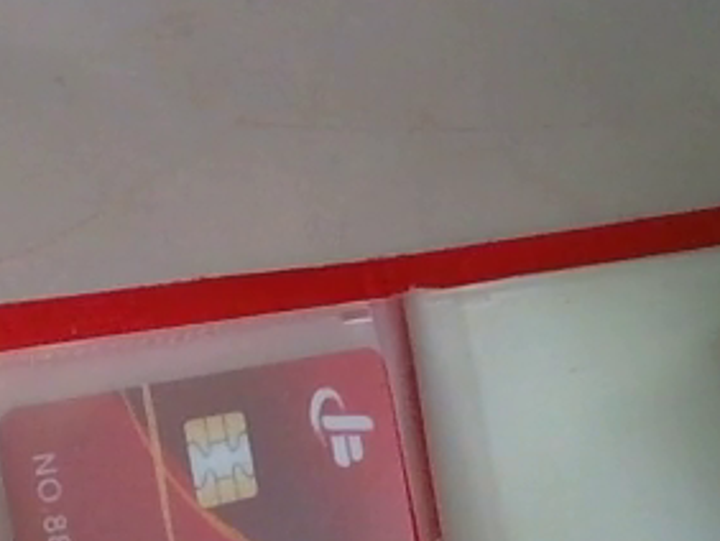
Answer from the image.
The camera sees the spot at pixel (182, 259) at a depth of 139 millimetres.
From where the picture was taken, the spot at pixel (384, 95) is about 156 millimetres away.
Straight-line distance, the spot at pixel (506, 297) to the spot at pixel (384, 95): 35 millimetres.
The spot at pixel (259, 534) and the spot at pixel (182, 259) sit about 40 millimetres from each other.
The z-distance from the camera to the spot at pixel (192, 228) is 140 millimetres.
